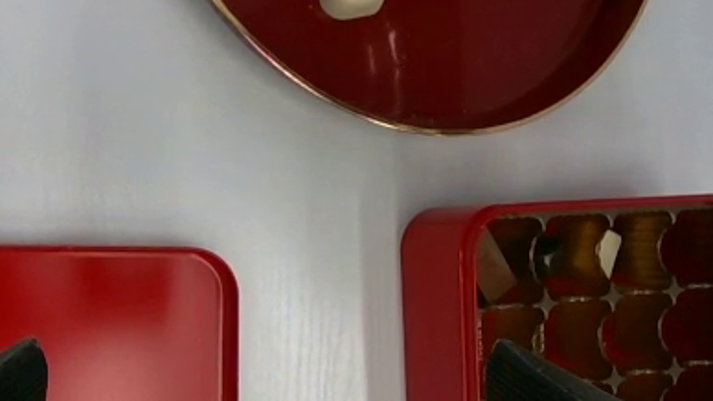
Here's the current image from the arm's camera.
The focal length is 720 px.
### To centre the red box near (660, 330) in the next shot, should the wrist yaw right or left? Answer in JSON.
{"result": "right"}

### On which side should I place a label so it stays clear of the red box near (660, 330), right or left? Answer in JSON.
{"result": "left"}

